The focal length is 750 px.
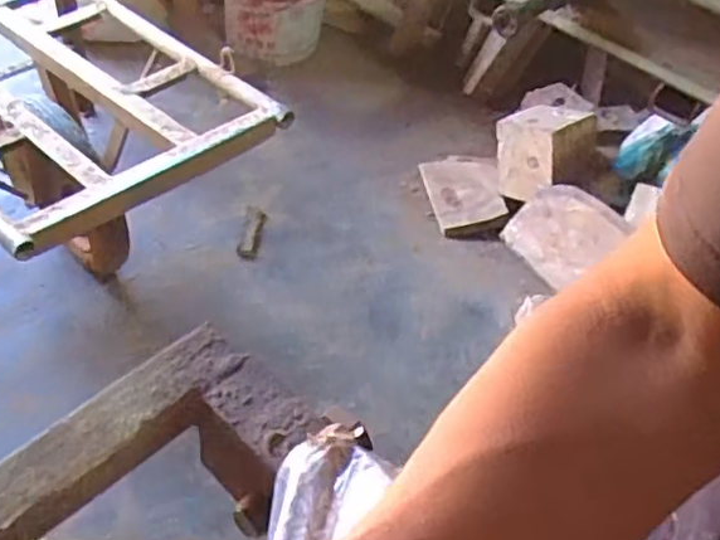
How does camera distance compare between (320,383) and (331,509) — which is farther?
(320,383)

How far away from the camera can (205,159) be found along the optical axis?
1.098m

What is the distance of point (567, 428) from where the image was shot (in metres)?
0.330

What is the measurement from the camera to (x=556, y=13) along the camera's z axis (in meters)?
1.136

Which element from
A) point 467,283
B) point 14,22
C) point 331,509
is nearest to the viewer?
point 331,509

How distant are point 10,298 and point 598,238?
1176 mm

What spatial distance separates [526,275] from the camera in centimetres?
172.7

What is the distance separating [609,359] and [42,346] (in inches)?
50.15

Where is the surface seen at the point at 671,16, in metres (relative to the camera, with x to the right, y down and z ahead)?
(0.428, -0.355, 1.104)

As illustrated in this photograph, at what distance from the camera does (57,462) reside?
1.586 ft

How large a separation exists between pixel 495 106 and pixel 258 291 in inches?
32.47

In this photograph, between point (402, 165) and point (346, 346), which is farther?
point (402, 165)

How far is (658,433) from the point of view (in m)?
0.329

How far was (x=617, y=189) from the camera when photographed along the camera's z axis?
5.833 feet

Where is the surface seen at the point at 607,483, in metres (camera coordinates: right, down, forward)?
(0.100, 0.087, 0.333)

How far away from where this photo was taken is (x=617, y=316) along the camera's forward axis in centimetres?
33.6

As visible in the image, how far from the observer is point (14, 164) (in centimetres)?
123.9

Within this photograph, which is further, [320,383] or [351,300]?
[351,300]

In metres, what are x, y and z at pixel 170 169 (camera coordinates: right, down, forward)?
(-0.277, -0.147, 1.065)

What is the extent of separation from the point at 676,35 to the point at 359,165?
87.2 centimetres

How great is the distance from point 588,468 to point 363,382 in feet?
3.868

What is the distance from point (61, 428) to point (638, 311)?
0.369 metres

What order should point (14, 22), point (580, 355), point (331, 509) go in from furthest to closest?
point (14, 22)
point (331, 509)
point (580, 355)
